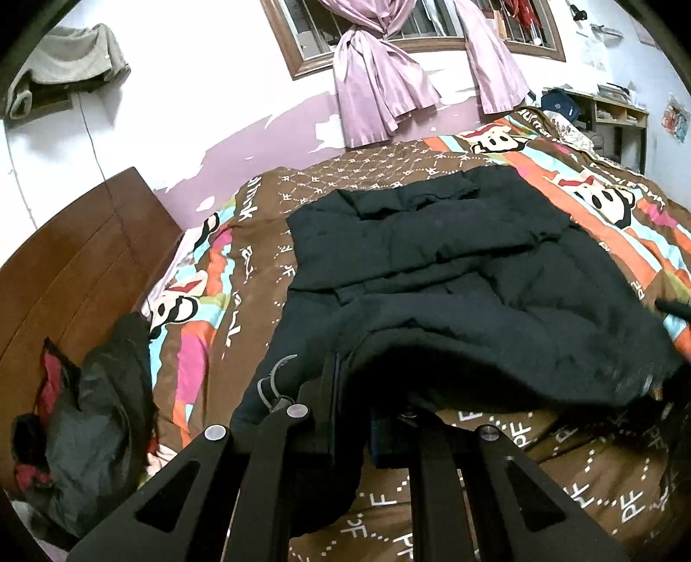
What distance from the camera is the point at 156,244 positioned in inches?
37.07

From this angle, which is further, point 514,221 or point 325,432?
point 514,221

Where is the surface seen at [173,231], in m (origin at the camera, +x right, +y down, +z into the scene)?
(-0.870, -0.302, 1.096)

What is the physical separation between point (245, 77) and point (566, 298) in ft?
4.360

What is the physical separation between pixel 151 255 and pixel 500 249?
1190 millimetres

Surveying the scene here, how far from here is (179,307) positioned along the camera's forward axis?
0.571 metres

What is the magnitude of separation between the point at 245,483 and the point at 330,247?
1.288 ft

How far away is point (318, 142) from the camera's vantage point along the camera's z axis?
3.588ft

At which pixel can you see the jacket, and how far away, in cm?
[454, 277], 34.0 cm

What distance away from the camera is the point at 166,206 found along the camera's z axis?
111.0 cm

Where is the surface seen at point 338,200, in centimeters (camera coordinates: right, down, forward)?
(-1.8, -19.0, 53.4)

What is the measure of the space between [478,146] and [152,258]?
1446mm

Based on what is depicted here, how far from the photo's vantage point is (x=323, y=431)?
71mm

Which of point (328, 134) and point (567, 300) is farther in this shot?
point (328, 134)

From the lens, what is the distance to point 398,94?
0.906 metres

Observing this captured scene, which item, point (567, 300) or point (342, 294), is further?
point (342, 294)

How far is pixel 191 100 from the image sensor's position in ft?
2.695

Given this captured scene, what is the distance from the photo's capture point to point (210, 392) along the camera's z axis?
1.284 feet

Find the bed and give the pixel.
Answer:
[380,173]
